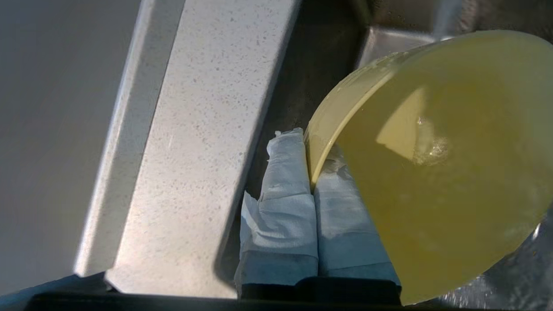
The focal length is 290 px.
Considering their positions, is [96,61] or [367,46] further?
[367,46]

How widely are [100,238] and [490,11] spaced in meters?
0.58

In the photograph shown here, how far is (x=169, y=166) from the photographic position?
36.0cm

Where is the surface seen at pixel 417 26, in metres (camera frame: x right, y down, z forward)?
(0.218, -0.199, 0.443)

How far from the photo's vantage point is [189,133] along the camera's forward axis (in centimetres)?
35.0

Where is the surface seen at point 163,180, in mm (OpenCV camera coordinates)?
(-142, 32, 363)

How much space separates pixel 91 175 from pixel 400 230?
14.42 inches

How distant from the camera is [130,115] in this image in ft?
1.16

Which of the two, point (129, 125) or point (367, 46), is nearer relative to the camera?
point (129, 125)

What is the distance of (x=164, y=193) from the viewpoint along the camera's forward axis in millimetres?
361

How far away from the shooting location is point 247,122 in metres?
0.32

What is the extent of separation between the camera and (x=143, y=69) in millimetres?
350

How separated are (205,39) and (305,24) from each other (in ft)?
0.40

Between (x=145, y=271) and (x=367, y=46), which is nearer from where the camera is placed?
(x=145, y=271)

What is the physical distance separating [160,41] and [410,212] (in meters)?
0.34

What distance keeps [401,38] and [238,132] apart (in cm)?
32.6

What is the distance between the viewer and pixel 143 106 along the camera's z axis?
14.25 inches

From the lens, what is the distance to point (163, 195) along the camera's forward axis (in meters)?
0.36

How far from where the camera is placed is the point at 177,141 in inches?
14.05

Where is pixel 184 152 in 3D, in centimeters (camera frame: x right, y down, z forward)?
(-11.2, -0.3, 35.2)

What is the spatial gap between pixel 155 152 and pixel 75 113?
0.317 ft
